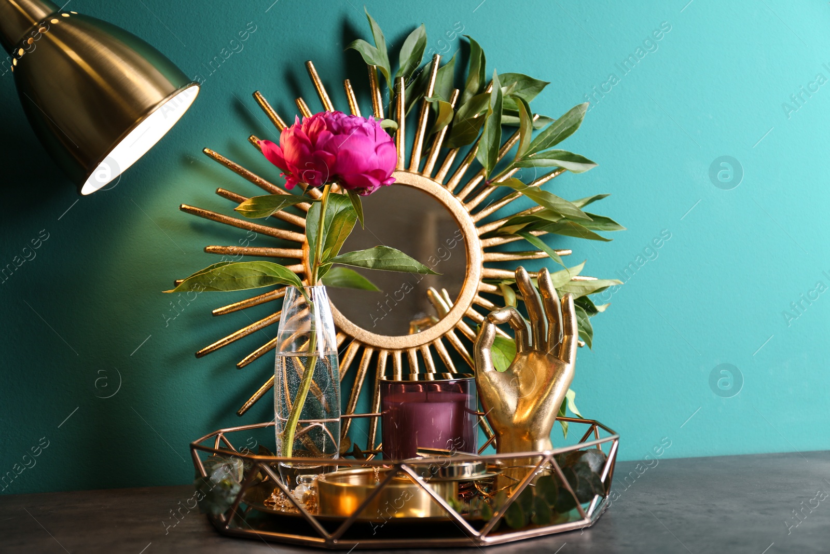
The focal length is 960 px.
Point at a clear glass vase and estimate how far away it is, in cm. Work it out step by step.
Location: (305, 381)
Endpoints: (295, 484), (307, 286)
Size in pixels = √((307 − 295)² + (484 − 286)²) = 198 px
True size ≈ 18.5 cm
Depth = focal length × true size / size in pixels = 960 × 18.5 / 198 = 89.7 cm
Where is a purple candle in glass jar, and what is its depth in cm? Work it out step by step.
Location: (428, 416)
Endpoints: (383, 420), (475, 411)
Size in pixels = √((475 − 383)² + (420 − 411)²) = 92 px
True size ≈ 8.8 cm
Depth = focal length × true size / size in pixels = 960 × 8.8 / 92 = 91.8 cm
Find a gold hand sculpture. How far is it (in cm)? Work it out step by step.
Location: (529, 369)
Endpoints: (513, 451), (546, 270)
Size in pixels = √((546 − 513)² + (451 − 270)²) = 184 px
True size ≈ 17.0 cm
Depth = focal length × true size / size in pixels = 960 × 17.0 / 184 = 88.7 cm
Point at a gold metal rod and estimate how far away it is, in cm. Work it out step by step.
Location: (243, 224)
Endpoints: (178, 207), (305, 238)
Size in pixels = √((305 − 178)² + (238 − 207)²) = 131 px
True size ≈ 14.0 cm
Depth = focal length × true size / size in pixels = 960 × 14.0 / 131 = 102.6 cm
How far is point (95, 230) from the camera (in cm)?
101.2
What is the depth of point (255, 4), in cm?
106.8
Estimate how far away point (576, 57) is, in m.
1.162
